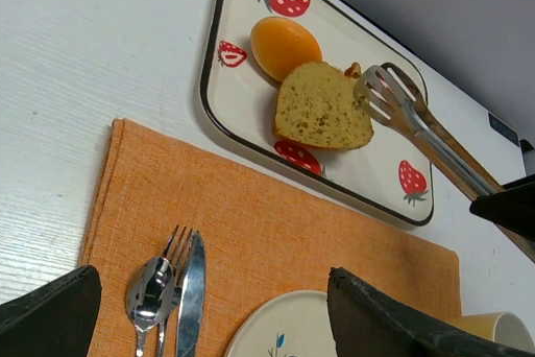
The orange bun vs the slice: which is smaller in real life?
The orange bun.

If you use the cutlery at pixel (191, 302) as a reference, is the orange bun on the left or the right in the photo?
Right.

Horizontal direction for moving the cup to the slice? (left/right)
Left.

